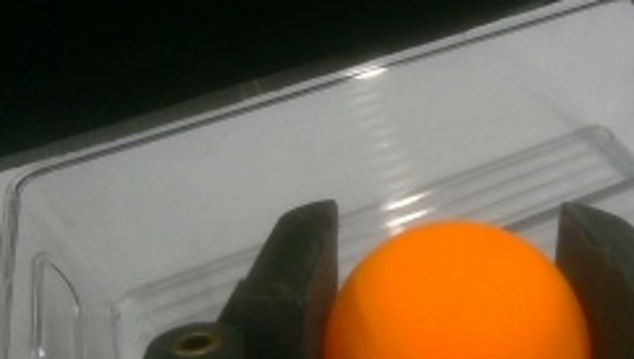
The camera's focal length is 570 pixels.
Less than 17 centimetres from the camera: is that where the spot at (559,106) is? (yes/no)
no
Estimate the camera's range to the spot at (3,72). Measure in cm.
~100.1 centimetres
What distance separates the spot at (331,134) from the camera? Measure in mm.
~236 millimetres
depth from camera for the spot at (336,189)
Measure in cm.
~25.6 centimetres
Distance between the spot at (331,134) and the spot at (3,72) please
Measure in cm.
~92.9 centimetres
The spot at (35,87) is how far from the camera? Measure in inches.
~41.2 inches
